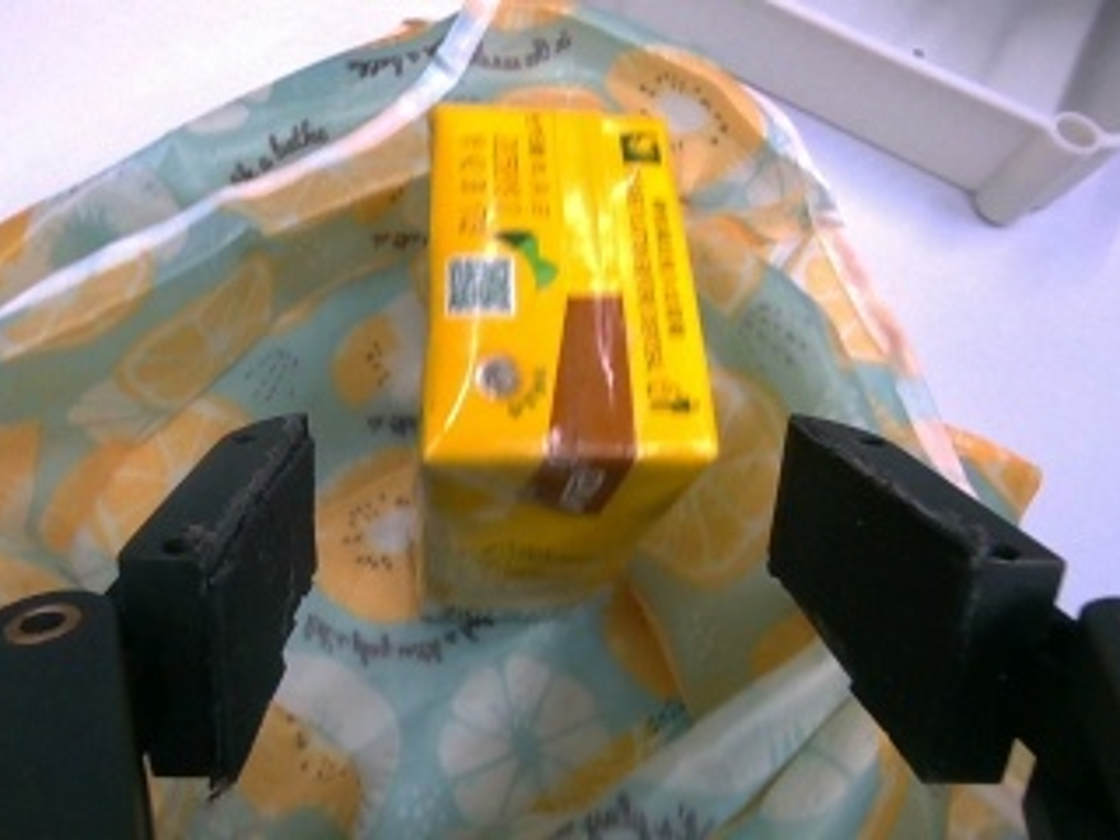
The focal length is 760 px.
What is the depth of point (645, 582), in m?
0.179
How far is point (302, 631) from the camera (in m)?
0.189
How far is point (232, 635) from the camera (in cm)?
7.0
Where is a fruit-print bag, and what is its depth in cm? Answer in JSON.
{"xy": [187, 302], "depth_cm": 15.9}
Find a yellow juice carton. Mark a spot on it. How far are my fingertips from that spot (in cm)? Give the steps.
Where the fingertips would meet: pixel (544, 470), depth ≈ 11.4 cm
Yellow juice carton: pixel (568, 428), depth ≈ 10.2 cm
Forward = object depth - fingertip depth = 10.2 - 11.4 = -1.2 cm
Right of the fingertips ≈ 0.2 cm
Down from the fingertips ≈ -0.6 cm
Straight-line distance = √(forward² + right² + down²) = √((-1.2)² + 0.2² + (-0.6)²) = 1.4 cm
